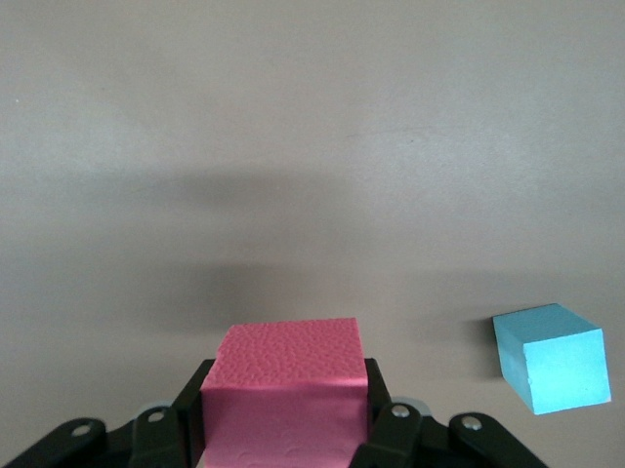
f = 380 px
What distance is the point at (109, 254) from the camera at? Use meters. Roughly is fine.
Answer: 0.35
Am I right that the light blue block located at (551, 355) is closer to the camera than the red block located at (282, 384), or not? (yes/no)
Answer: No.
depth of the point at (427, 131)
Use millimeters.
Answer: 317
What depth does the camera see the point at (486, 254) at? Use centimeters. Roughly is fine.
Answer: 33
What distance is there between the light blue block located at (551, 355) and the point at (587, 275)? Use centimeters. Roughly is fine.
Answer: 9
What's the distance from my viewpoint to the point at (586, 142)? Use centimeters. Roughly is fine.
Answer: 31
